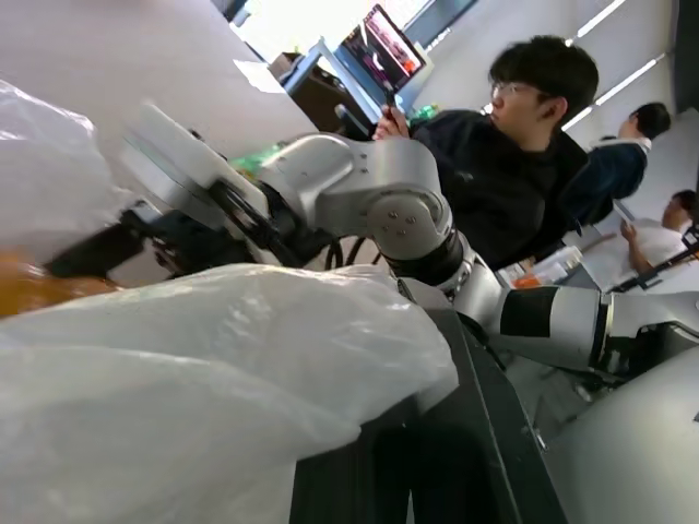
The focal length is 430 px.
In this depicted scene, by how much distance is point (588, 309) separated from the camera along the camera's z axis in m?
0.330

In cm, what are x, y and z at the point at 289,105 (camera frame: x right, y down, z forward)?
(-11.6, -29.8, 79.7)

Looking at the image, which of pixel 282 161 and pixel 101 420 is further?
pixel 282 161

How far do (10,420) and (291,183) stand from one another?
7.95 inches

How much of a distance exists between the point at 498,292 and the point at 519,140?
0.745 metres

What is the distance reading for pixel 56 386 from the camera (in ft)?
0.243

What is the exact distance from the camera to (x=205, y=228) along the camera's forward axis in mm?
226

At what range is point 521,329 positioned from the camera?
0.345 metres

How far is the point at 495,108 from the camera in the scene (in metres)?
0.988

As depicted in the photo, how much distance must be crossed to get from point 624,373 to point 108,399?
35.8 cm

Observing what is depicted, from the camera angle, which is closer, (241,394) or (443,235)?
(241,394)

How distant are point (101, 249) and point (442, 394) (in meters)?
0.203

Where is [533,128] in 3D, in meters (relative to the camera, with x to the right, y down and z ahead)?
(0.413, -0.312, 0.971)

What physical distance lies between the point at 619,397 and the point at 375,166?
0.223m

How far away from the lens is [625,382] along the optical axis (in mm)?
322

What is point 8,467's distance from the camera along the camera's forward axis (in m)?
0.069

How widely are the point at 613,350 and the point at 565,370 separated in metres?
0.042

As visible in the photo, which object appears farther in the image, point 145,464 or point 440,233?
point 440,233

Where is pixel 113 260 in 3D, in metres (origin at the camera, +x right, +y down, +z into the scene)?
(-0.122, -0.002, 0.216)

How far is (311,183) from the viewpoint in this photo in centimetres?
26.5

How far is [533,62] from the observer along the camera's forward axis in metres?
0.923
